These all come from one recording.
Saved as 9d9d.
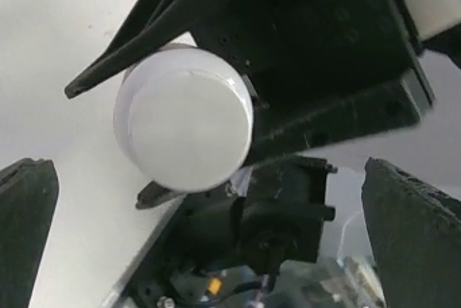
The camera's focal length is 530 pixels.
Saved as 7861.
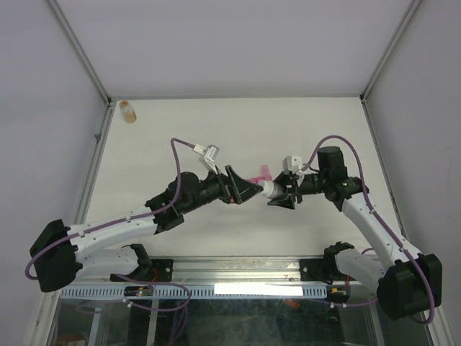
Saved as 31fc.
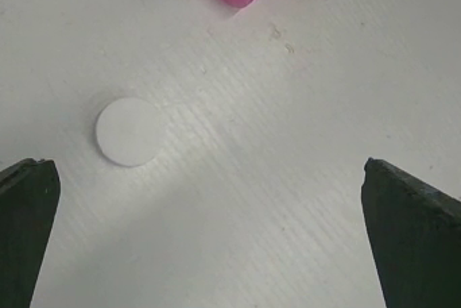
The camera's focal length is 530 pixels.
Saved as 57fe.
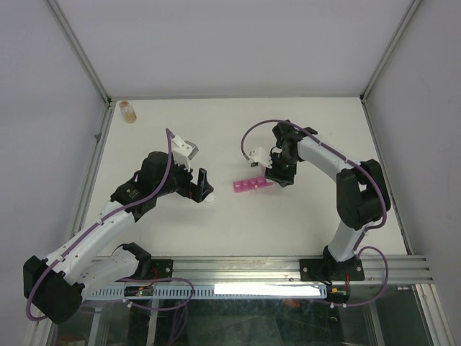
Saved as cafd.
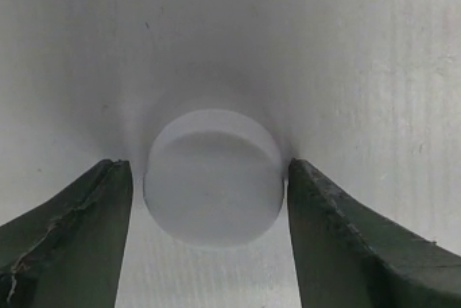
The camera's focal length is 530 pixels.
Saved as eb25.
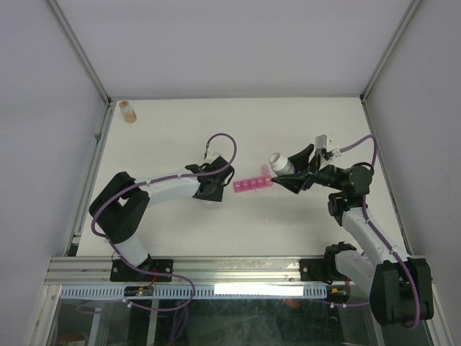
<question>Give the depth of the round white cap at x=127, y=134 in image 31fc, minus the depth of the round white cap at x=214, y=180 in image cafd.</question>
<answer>161 mm</answer>
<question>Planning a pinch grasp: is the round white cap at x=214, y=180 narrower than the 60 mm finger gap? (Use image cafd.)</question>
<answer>Yes</answer>
